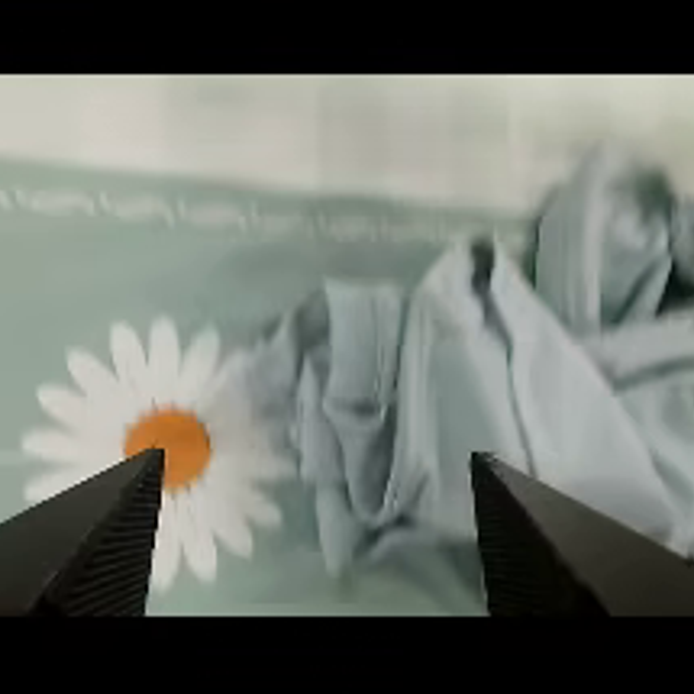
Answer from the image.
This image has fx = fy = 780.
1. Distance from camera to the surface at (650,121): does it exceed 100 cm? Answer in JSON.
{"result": false}
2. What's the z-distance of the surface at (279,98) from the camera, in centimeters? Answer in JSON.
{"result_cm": 38.0}
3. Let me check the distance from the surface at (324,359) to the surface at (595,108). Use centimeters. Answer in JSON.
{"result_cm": 23.9}
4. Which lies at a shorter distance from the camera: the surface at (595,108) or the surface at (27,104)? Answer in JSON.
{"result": "surface at (27,104)"}
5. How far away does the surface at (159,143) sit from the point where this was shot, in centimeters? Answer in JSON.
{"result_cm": 35.1}
